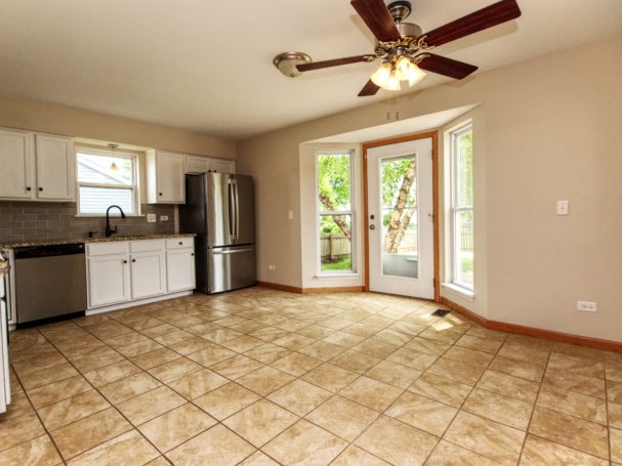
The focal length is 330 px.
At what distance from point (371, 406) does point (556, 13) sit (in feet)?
9.19

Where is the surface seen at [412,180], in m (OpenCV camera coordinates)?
(1.29, -0.67, 4.35)

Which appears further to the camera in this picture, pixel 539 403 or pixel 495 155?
pixel 495 155

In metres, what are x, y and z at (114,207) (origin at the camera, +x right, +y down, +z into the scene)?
(-2.69, -0.35, 4.39)

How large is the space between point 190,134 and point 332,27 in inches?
131

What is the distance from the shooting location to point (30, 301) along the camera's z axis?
3.24 meters

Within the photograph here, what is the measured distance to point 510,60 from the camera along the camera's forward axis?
2.99 metres

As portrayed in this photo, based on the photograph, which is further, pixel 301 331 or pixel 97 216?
pixel 97 216

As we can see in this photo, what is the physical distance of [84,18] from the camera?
7.00 feet

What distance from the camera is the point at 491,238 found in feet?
10.8

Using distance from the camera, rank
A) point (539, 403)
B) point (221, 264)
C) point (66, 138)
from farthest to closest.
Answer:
1. point (221, 264)
2. point (66, 138)
3. point (539, 403)

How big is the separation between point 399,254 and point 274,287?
6.42 feet

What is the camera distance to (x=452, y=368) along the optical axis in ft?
7.94

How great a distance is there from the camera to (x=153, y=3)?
202 cm

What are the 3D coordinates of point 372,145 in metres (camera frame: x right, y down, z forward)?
(0.83, -1.20, 4.62)

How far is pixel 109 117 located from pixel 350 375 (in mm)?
4150

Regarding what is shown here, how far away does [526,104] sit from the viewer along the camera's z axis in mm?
3015

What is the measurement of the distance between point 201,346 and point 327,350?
1.07 m

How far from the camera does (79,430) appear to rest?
5.47ft

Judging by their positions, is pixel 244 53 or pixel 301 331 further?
pixel 301 331

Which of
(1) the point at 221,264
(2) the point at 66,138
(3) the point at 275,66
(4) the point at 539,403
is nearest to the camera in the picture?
(4) the point at 539,403

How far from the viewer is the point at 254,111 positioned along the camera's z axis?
4103 mm

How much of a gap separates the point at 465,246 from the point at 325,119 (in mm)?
2362
